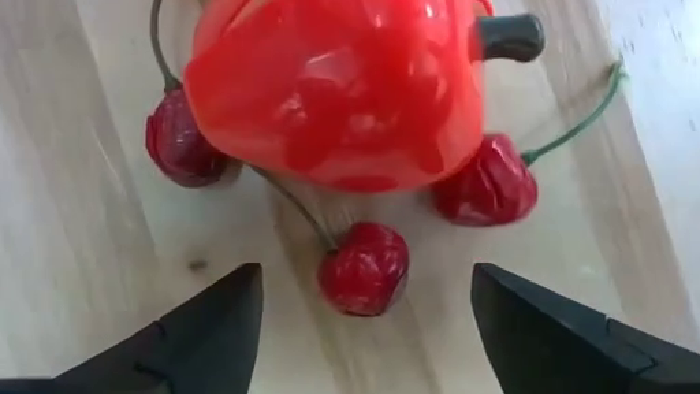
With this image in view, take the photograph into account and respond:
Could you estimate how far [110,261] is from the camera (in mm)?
114

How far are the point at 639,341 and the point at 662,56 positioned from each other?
0.091 metres

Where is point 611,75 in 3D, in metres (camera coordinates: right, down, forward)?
(0.071, -0.033, 0.122)

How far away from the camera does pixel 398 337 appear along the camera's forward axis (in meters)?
0.118

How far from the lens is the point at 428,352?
11.8 cm

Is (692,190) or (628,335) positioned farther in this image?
(692,190)

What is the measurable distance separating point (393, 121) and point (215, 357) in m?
0.048

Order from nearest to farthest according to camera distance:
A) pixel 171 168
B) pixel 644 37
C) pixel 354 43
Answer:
pixel 354 43, pixel 171 168, pixel 644 37

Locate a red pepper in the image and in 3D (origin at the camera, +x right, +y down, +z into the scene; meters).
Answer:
(342, 71), at (-0.001, -0.019, 0.069)

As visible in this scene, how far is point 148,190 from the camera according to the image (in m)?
0.115

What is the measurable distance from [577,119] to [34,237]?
147mm

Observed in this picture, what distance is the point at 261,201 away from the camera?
116mm

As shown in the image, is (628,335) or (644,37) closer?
(628,335)

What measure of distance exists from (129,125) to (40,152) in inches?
0.95

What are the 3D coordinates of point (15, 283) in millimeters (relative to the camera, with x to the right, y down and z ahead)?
(-87, 23, 112)

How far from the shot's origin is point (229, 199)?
4.56 inches

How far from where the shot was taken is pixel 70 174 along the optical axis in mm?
113

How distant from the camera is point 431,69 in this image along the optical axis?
0.231ft
